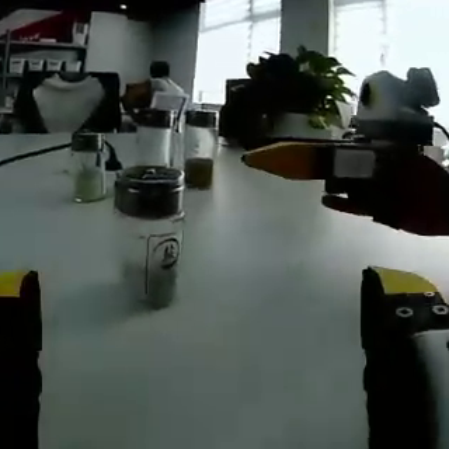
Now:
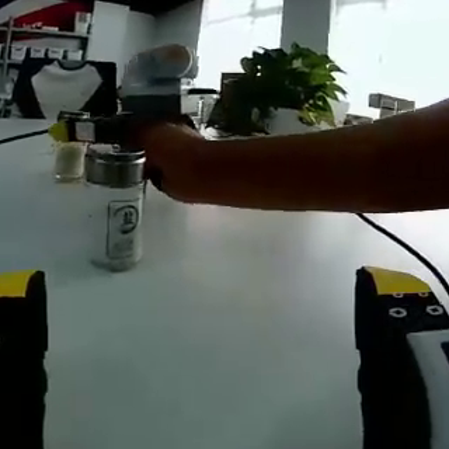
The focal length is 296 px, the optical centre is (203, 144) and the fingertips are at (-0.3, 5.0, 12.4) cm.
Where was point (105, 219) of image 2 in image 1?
[144, 254]
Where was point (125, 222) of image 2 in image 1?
[166, 256]
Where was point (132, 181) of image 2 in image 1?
[172, 212]
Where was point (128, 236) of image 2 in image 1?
[169, 271]
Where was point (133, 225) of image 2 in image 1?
[175, 259]
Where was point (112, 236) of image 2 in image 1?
[152, 272]
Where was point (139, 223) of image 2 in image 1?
[179, 256]
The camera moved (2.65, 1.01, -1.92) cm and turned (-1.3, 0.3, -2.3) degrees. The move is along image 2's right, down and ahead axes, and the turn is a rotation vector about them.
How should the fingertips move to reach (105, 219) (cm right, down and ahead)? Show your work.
Same point in image 1: (144, 254)
Lens distortion: small
With the camera's turn undone = (144, 254) rotated by (1.3, -0.3, 2.3) degrees = (139, 244)
Disparity in x = 139 - 105 = 34 px
Pixels from centre = 139 - 203 = -64 px
Depth = (focal length · move right - pixels from centre · move ahead) / disparity = (296 · 2.65 - (-64) · (-1.92)) / 34 = (784.4 - 122.88) / 34 = 661.52 / 34 = 19.5 cm
Right of the camera ≈ -6.8 cm
Down from the camera ≈ 5.2 cm
Offset = (right, down, depth) - fingertips = (-6.8, 5.2, 19.5) - (-0.3, 5.0, 12.4) = (-6.5, 0.2, 7.1) cm
If I closed now, would that point be between the fingertips? no
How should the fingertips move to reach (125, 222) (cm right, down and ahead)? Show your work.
Same point in image 1: (166, 256)
Lens distortion: too large to triangulate
Estimated depth ≈ 19.0 cm
Right of the camera ≈ -5.2 cm
Down from the camera ≈ 5.2 cm
Offset = (right, down, depth) - fingertips = (-5.2, 5.2, 19.0) - (-0.3, 5.0, 12.4) = (-4.9, 0.2, 6.6) cm
If I closed now, would that point be between the fingertips? no
